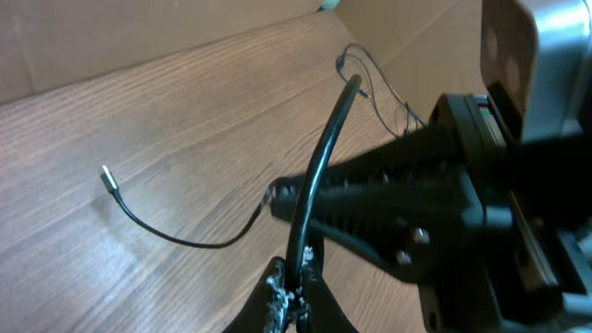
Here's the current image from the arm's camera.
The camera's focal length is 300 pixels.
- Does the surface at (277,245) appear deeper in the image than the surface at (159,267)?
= Yep
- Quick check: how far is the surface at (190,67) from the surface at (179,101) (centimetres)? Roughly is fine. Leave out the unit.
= 8
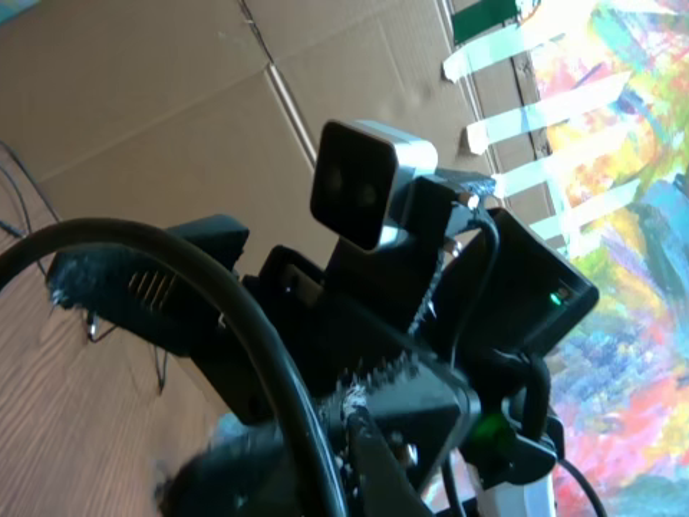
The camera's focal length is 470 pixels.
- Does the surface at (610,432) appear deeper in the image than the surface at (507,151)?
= Yep
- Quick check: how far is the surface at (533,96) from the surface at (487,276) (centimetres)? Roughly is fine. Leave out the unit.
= 78
